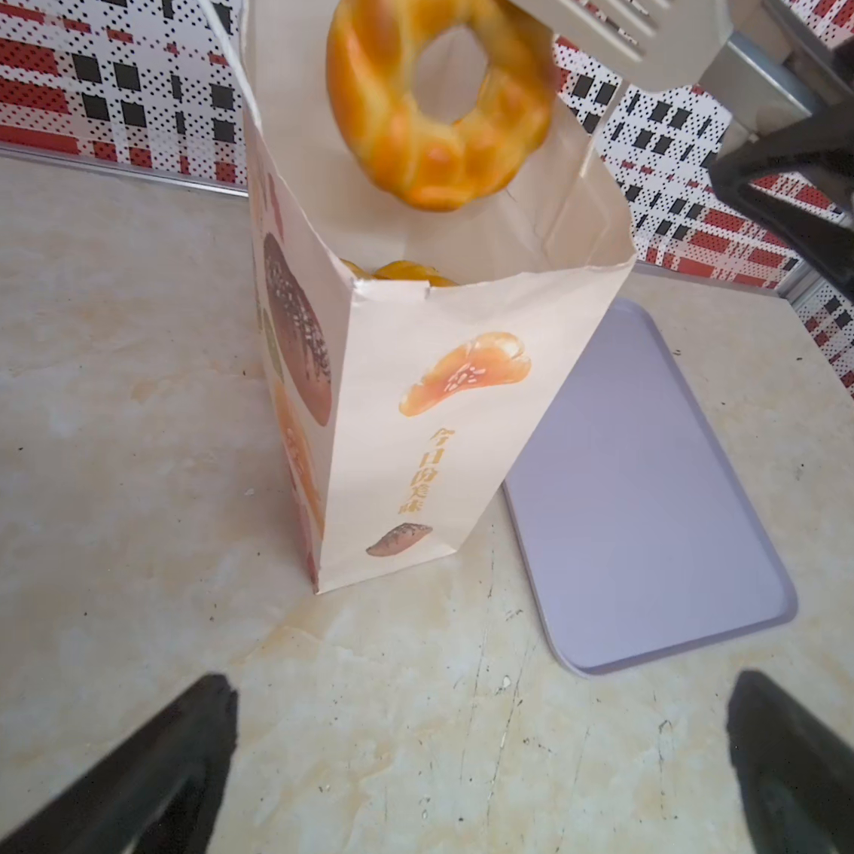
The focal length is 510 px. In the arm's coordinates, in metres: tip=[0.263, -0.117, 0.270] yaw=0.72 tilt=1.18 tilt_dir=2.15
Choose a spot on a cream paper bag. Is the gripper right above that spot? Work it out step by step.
Cream paper bag: pixel (413, 373)
Going straight down, the gripper lands at: (328, 812)
Offset right in the picture ~ -0.012 m (measured parallel to the ground, though from here the point appears right of the landing spot)
Offset up in the picture ~ 0.109 m
Picture right, in the arm's axes = (cos(yaw), sin(yaw)) = (cos(0.72), sin(0.72)) = (0.752, 0.659)
Picture up, in the arm's axes = (-sin(yaw), cos(yaw)) = (-0.659, 0.752)
Move = offset right * picture right + offset up * picture up = -0.012 * (0.752, 0.659) + 0.109 * (-0.659, 0.752) = (-0.081, 0.074) m
Target = tip + move = (0.263, -0.117) + (-0.081, 0.074) = (0.182, -0.043) m
Distance to move = sqrt((-0.081)**2 + 0.074**2) = 0.110 m
Lined up (within 0.02 m)? 0.110 >= 0.02, so no
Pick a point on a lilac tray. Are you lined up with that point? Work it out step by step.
Lilac tray: pixel (654, 568)
Going straight down, the gripper lands at: (328, 812)
Offset right in the picture ~ 0.249 m
Offset up in the picture ~ 0.163 m
Picture right, in the arm's axes = (cos(yaw), sin(yaw)) = (cos(0.72), sin(0.72)) = (0.752, 0.659)
Picture up, in the arm's axes = (-sin(yaw), cos(yaw)) = (-0.659, 0.752)
Move = offset right * picture right + offset up * picture up = 0.249 * (0.752, 0.659) + 0.163 * (-0.659, 0.752) = (0.080, 0.287) m
Target = tip + move = (0.263, -0.117) + (0.080, 0.287) = (0.343, 0.170) m
Distance to move = sqrt(0.080**2 + 0.287**2) = 0.298 m
Lined up (within 0.02 m)? 0.298 >= 0.02, so no
